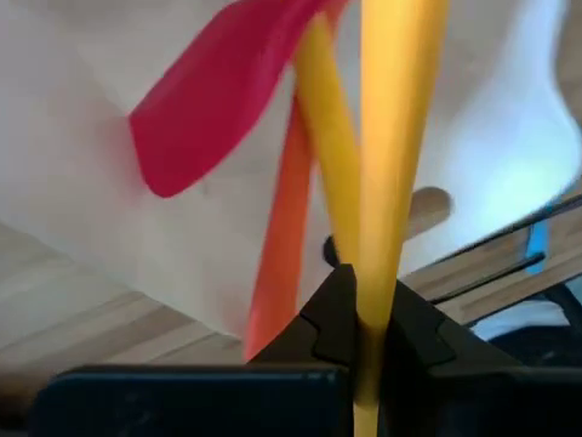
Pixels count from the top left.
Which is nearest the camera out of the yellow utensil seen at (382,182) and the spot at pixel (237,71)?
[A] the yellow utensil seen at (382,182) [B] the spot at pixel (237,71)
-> A
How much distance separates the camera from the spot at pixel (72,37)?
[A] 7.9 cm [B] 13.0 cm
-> B
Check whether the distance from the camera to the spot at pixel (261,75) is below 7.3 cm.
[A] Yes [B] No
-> B
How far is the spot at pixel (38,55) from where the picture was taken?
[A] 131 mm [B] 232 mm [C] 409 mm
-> A
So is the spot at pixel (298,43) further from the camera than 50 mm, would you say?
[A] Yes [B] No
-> A
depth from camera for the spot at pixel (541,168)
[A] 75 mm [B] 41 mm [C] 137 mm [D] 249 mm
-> C
